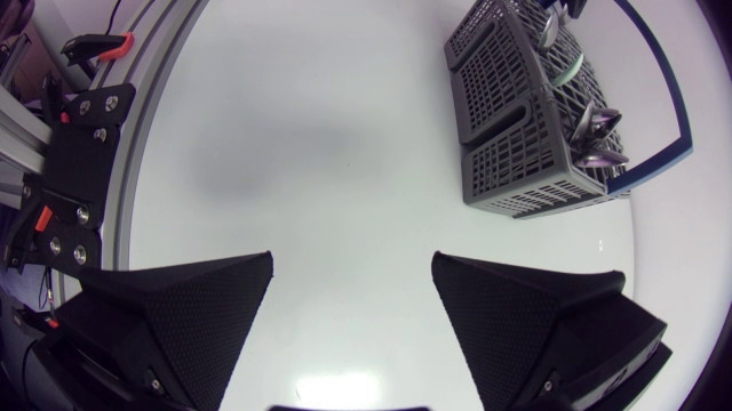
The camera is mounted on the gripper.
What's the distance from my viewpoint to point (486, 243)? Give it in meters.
0.223 m
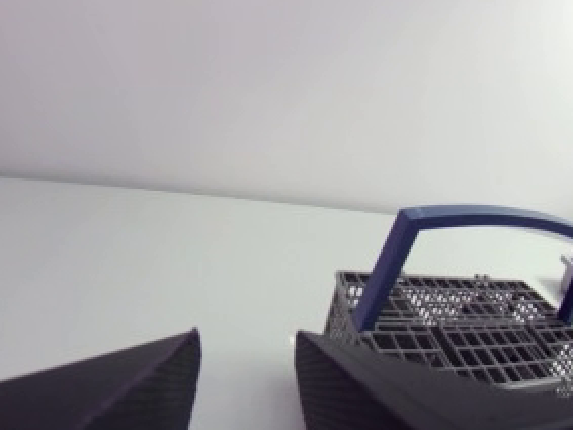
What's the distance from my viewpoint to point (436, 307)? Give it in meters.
0.355 m
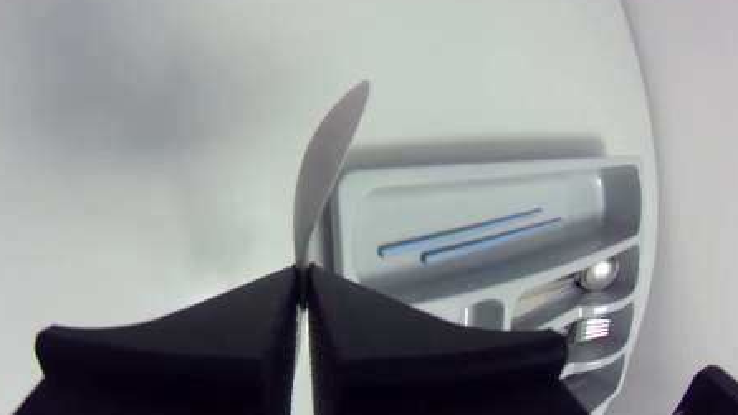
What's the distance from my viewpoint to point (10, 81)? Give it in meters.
0.142 m
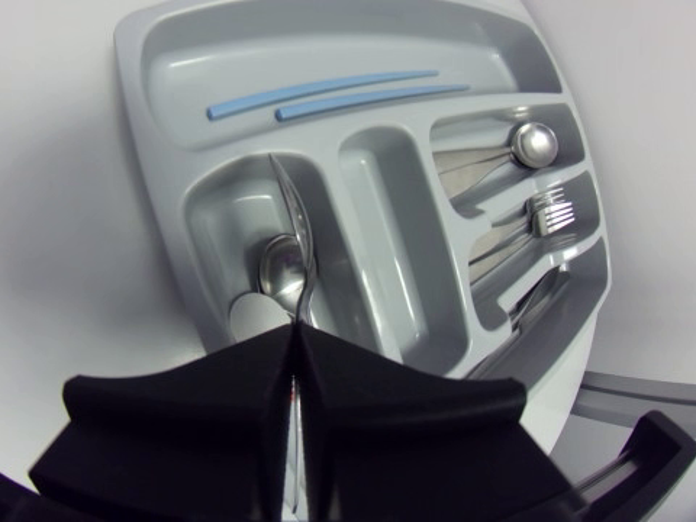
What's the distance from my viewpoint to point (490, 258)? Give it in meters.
0.236 m
